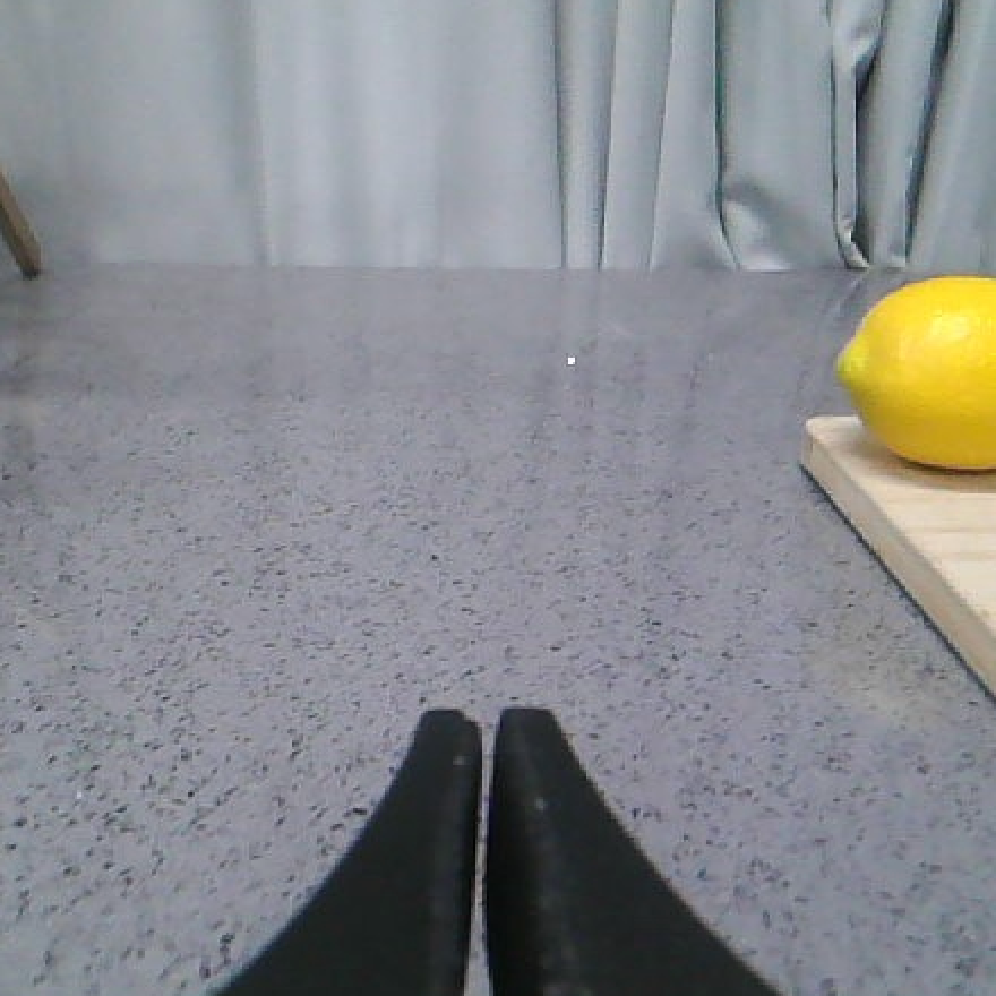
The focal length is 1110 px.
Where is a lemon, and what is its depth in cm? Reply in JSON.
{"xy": [974, 374], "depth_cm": 35.2}
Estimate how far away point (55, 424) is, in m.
0.468
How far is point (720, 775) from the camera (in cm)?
26.4
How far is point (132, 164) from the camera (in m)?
0.707
